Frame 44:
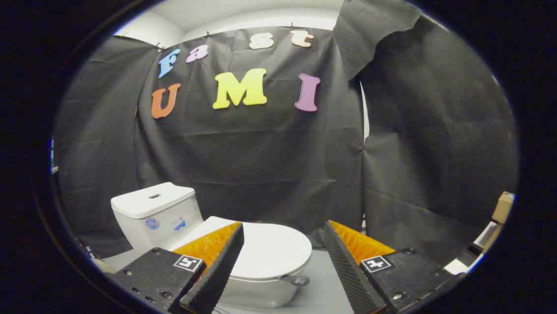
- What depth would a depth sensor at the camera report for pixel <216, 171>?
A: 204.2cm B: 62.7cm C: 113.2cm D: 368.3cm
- C
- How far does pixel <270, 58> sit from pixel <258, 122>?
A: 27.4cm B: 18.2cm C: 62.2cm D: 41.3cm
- C
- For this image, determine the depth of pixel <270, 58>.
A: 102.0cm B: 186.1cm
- A
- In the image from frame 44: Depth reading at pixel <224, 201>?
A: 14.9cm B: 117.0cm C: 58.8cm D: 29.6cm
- B
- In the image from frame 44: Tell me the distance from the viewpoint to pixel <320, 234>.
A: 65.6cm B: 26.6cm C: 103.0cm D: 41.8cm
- C
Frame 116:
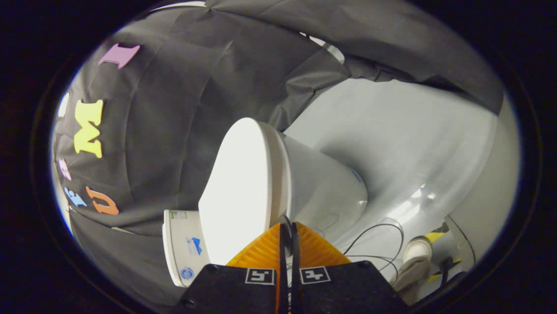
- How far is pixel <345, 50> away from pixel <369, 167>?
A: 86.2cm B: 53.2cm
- B
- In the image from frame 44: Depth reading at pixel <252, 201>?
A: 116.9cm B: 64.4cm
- A
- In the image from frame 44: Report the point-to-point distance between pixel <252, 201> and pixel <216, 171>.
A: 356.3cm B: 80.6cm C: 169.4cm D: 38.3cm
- D
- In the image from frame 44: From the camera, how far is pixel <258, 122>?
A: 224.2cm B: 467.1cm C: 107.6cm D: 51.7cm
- C
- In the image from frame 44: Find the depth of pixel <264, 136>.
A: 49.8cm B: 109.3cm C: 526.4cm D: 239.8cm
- B
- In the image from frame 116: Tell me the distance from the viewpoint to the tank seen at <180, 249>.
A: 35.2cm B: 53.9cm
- A
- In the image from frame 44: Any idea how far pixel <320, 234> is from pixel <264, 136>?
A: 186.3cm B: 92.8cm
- B
